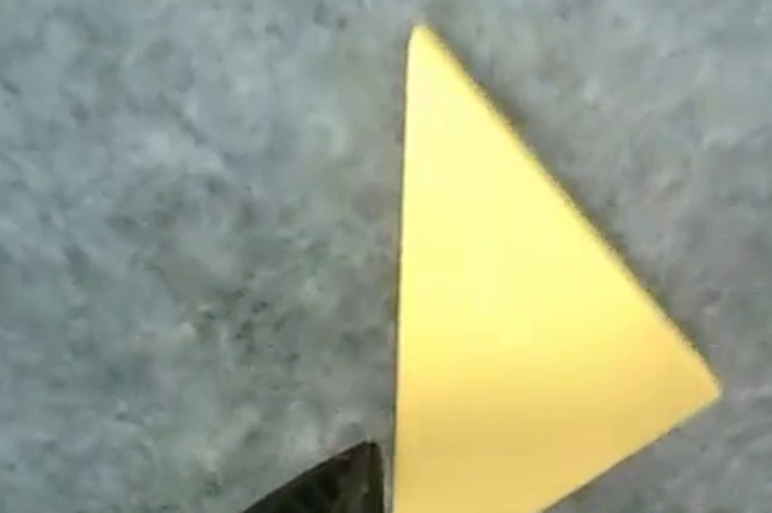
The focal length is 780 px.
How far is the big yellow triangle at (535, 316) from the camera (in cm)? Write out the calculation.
True size ~ 4.2 cm
Edges: (398, 313), (672, 320)
Apparent size = sqrt((672 - 398)**2 + (320 - 313)**2) = 274 px
Depth = focal length * true size / apparent size = 780 * 4.2 / 274 = 12.0 cm
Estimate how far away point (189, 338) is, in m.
0.13
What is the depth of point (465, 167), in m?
0.11
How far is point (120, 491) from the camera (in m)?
0.14
